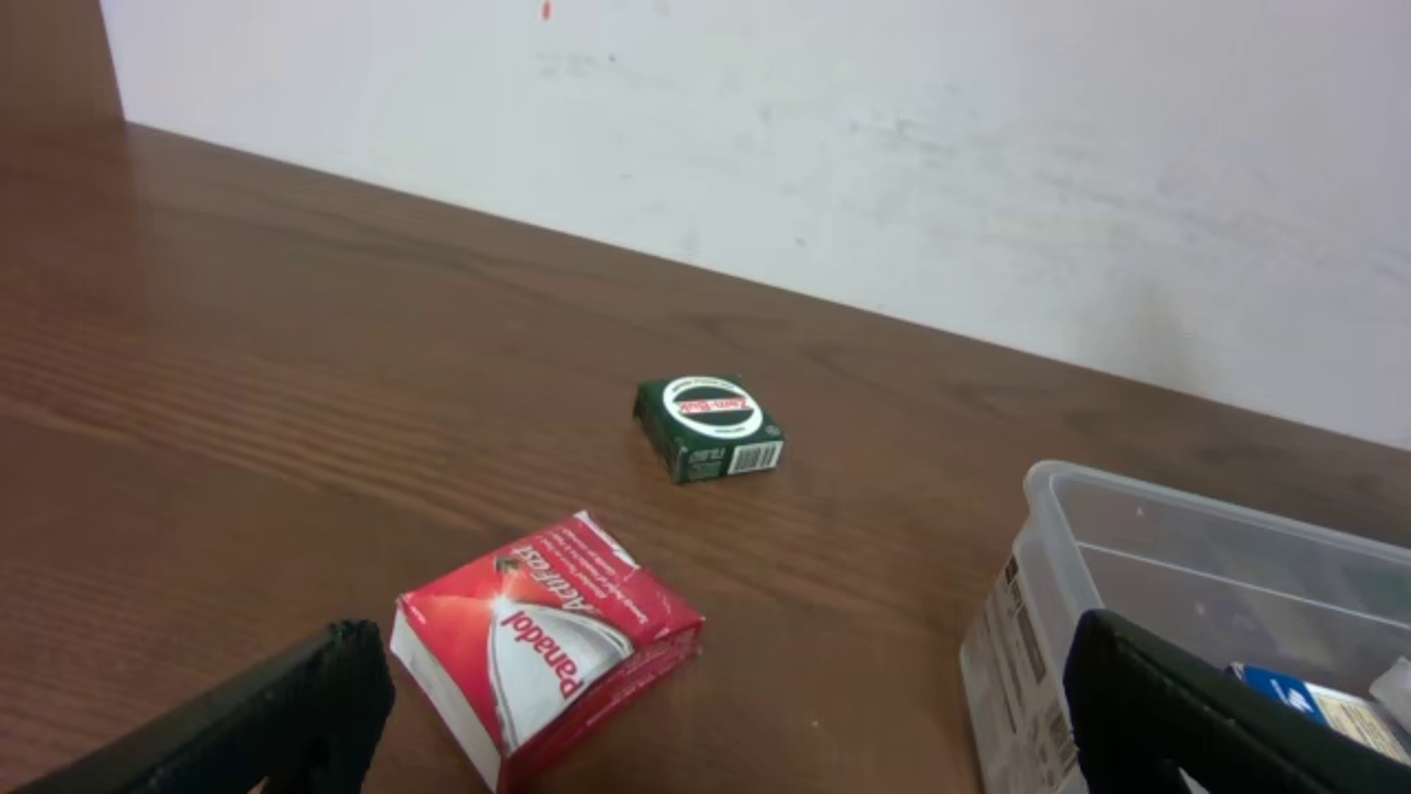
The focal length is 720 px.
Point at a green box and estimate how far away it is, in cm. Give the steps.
Location: (713, 431)
Edges: (649, 435), (770, 417)
Size in pixels = √((770 - 649)² + (435 - 417)²) = 122 px
Actual size ≈ 6.7 cm
Depth = focal length · actual size / size in pixels = 720 · 6.7 / 122 = 39.5 cm
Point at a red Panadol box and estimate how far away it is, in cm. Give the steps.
Location: (545, 629)
Edges: (437, 707), (636, 564)
Size in pixels = √((636 - 437)² + (707 - 564)²) = 245 px
Actual size ≈ 8.2 cm
Depth = focal length · actual size / size in pixels = 720 · 8.2 / 245 = 24.1 cm
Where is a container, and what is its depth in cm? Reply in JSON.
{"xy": [1275, 594], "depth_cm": 29.5}
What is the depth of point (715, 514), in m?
0.363
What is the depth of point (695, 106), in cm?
54.8
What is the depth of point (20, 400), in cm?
32.4
